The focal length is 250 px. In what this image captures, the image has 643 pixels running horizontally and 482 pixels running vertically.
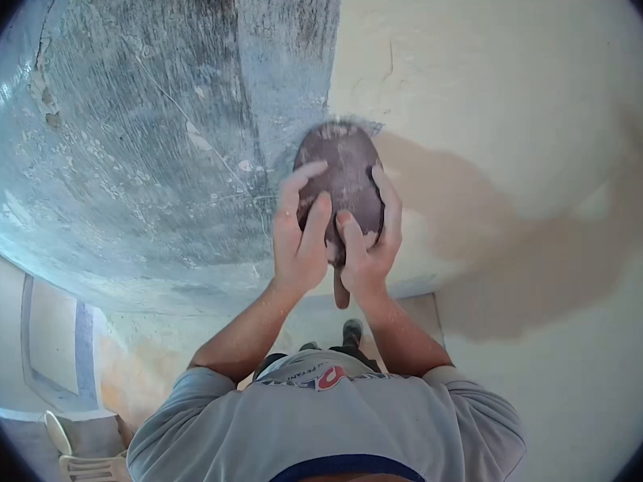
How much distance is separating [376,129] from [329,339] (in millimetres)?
1320

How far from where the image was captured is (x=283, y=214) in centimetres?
25.1

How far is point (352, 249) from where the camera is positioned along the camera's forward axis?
269mm

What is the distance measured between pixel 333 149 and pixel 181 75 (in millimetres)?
177

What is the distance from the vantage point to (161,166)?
263mm

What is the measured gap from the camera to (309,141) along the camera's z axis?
249mm

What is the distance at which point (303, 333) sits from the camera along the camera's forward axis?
133.7cm

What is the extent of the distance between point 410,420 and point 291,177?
27.7cm

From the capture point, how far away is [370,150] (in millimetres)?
256

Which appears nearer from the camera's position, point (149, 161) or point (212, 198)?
point (149, 161)

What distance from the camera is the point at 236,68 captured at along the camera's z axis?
16.9 centimetres

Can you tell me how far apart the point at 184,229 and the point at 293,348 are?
1.138 metres

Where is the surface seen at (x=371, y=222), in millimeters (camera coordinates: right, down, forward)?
(59, -21, 283)

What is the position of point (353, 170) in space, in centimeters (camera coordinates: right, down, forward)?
(3.5, -7.7, 26.1)

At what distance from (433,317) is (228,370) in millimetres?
1533

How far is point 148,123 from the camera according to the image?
0.199 m

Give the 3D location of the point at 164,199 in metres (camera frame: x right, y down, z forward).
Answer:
(-0.249, -0.063, 0.331)

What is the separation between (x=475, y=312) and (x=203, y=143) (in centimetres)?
152.6

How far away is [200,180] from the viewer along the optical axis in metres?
0.309
